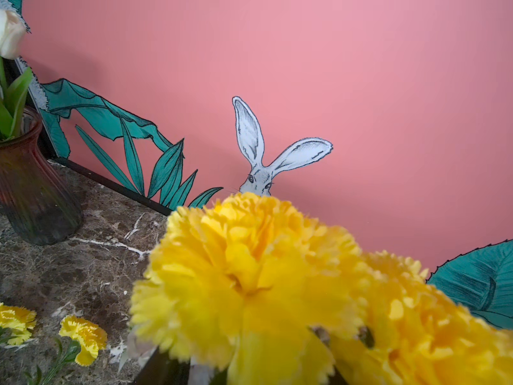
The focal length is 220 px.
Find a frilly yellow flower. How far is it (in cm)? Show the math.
Location: (78, 329)
Edge pixels: (61, 322), (98, 353)
Apparent span = √((98 - 61)² + (353 - 322)²) = 48 px
Real span ≈ 6.2 cm
Distance from the camera = focal length · real span / apparent span = 220 · 6.2 / 48 = 28.4 cm
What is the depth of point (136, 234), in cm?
45.7
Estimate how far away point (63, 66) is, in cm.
39.1
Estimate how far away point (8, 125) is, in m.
0.283
